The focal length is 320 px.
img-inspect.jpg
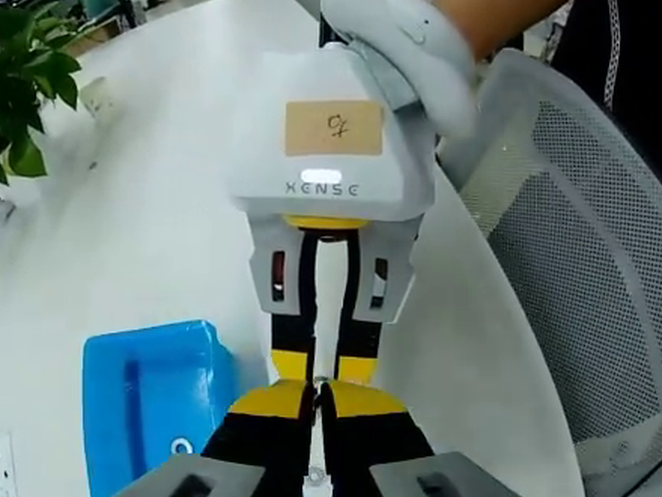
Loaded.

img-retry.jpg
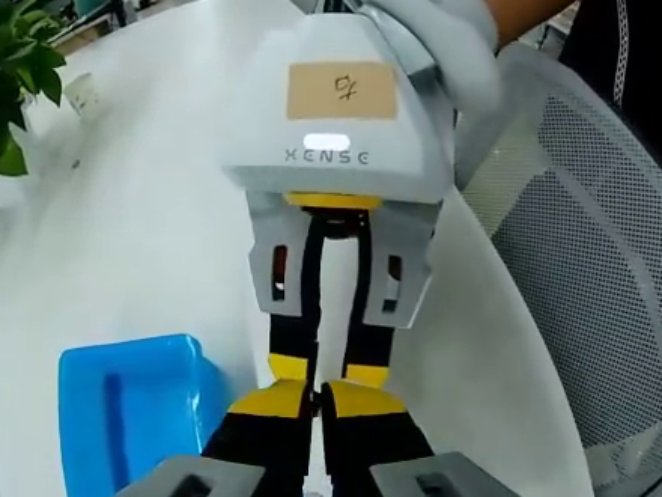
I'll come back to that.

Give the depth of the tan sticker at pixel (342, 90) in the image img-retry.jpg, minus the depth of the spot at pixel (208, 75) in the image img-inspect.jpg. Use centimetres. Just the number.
-45
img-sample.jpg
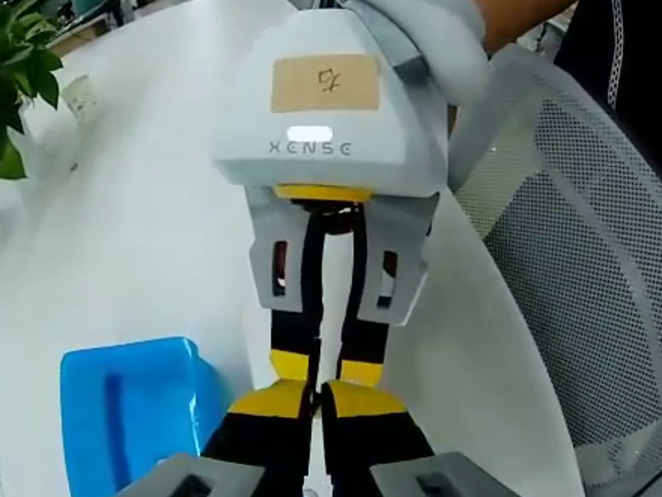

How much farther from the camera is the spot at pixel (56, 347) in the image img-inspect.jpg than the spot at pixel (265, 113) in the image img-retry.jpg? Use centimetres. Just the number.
17
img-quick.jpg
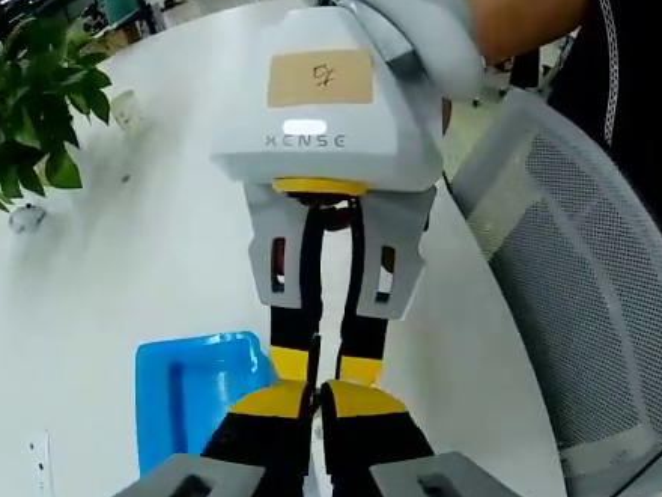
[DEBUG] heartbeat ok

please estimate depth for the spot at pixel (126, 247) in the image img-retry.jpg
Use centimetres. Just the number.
28
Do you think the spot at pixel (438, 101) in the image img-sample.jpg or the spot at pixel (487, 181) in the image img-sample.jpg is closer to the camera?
spot at pixel (438, 101) in the image img-sample.jpg
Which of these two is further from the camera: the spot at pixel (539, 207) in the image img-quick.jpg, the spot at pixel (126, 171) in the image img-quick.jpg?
spot at pixel (126, 171) in the image img-quick.jpg
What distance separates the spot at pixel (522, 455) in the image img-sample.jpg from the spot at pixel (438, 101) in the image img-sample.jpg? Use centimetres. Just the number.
25
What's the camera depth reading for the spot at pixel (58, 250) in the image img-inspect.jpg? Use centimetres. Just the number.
31
